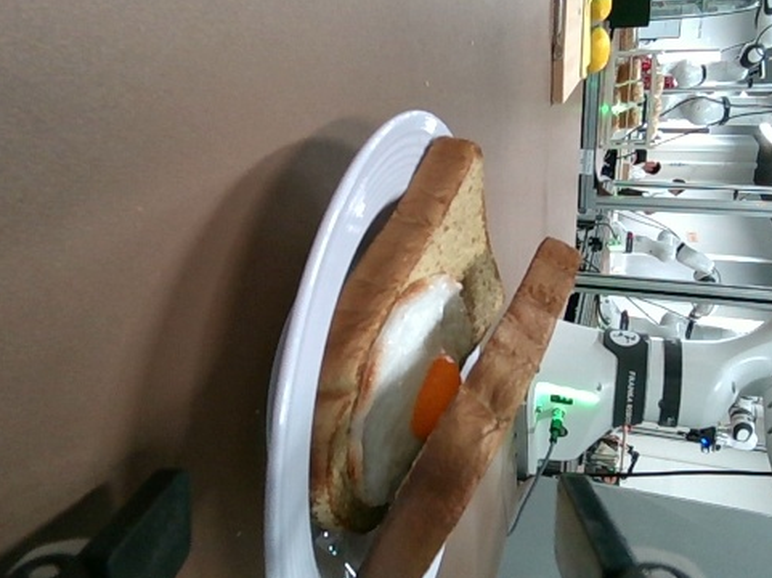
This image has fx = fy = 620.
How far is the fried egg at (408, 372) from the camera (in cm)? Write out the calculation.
Physical size ≈ 8.6 cm
Edges: (354, 485), (453, 281)
Size in the image = √((453 − 354)² + (485 − 281)²) = 227 px
Distance = focal length × physical size ÷ size in the image = 620 × 8.6 ÷ 227 = 23.5 cm
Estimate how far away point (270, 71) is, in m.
0.195
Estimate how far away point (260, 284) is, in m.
0.199
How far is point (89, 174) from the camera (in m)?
0.132
